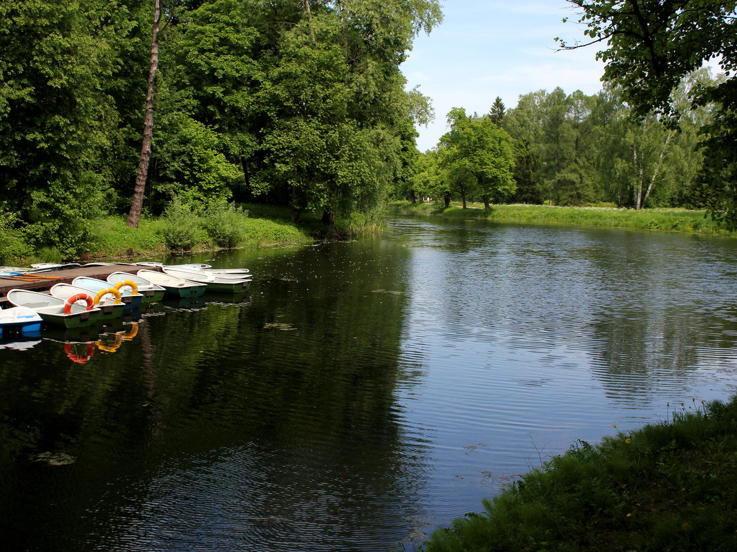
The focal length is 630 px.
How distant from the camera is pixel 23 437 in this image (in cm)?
894

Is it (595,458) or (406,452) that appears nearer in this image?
(595,458)

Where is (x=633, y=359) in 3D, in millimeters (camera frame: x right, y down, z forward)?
(6008, 1890, 14249)

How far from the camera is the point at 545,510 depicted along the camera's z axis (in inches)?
229

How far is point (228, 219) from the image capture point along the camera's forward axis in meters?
34.4

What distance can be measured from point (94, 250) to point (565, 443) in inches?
911

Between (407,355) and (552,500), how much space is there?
8.19 metres

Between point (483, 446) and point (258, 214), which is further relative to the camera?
point (258, 214)

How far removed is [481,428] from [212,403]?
4.51m

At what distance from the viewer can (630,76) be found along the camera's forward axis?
441 inches

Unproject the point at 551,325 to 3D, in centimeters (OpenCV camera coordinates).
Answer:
(524, 141, 1795)

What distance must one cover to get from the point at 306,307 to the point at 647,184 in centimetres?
6533

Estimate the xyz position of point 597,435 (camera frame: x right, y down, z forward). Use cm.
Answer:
(342, 238, 937)

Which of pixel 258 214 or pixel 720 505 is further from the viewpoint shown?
pixel 258 214

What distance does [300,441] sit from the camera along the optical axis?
9.08 metres

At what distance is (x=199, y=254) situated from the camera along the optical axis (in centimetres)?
3176

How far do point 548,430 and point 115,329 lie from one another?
38.2 ft

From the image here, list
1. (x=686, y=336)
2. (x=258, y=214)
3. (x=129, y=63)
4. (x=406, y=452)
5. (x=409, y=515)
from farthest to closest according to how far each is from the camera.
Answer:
(x=258, y=214), (x=129, y=63), (x=686, y=336), (x=406, y=452), (x=409, y=515)

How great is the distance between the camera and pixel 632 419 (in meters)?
10.0

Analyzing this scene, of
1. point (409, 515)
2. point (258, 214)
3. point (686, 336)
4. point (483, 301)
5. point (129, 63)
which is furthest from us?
point (258, 214)

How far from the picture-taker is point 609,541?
5.19 metres

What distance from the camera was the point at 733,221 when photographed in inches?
429

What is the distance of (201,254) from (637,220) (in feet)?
165
